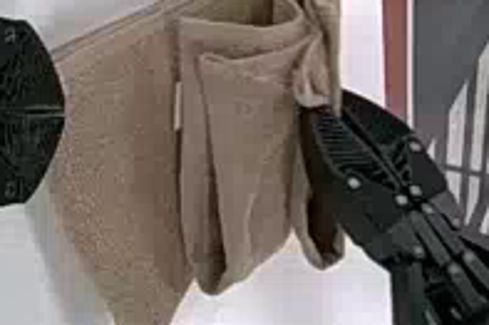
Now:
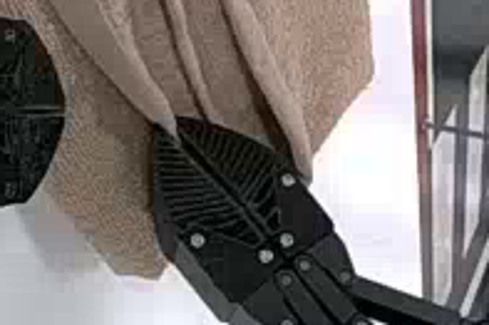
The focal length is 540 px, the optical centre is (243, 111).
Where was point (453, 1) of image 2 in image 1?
[434, 38]
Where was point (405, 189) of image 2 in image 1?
hidden
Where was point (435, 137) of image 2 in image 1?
hidden
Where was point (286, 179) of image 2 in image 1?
moved
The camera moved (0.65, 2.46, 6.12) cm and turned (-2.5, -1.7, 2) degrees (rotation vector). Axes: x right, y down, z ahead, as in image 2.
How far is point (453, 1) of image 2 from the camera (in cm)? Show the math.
In image 1: (434, 38)
Lens distortion: small
Without the rotation = (434, 38) rotated by (2.5, 1.7, -2) degrees = (451, 6)
Disparity in y = 6 − 1 = 5 px, too small to triangulate
Depth ≈ 356.2 cm
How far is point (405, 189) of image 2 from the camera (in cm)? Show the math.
In image 1: hidden, so can't triangulate
Depth ≈ 62.5 cm
